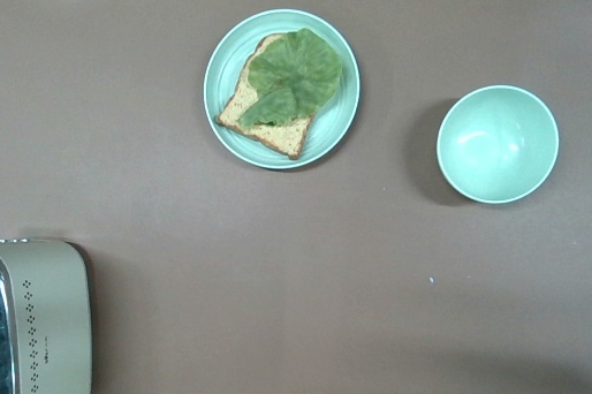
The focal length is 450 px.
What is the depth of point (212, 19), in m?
0.585
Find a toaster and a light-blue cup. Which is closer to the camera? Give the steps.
Toaster: at (6, 300), depth ≈ 46.4 cm
Light-blue cup: at (496, 137), depth ≈ 54.5 cm
Comparison: 46.4 < 54.5
Closer to the camera: toaster
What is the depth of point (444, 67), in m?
0.558
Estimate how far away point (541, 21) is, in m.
0.542
